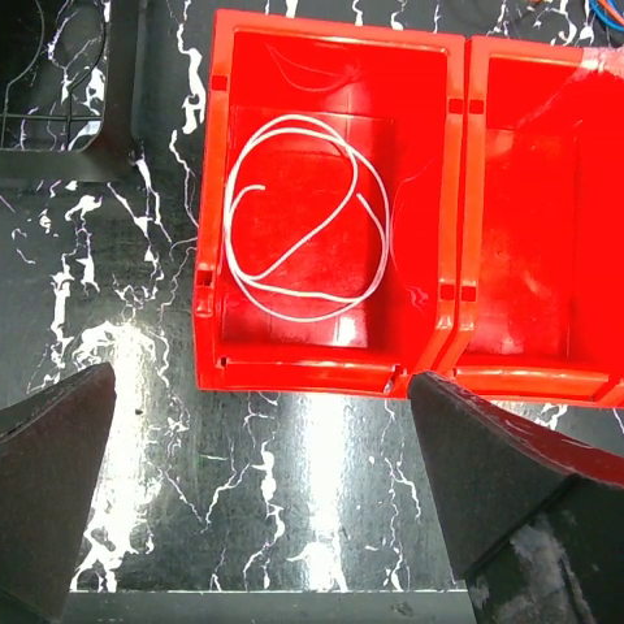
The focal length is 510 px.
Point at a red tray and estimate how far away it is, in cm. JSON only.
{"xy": [388, 87], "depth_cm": 27.2}
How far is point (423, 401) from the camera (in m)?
0.141
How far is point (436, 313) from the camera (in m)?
0.236
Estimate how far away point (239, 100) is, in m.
0.298
